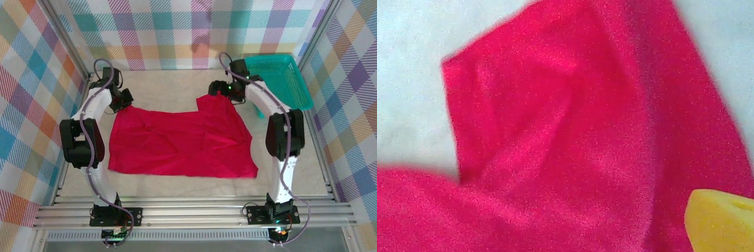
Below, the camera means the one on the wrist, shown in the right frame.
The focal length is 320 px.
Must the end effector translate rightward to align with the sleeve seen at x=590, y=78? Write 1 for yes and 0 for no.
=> 1
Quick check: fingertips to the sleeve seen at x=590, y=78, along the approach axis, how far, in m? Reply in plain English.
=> The fingertips would draw level with the sleeve seen at x=590, y=78 after a forward move of 0.114 meters.
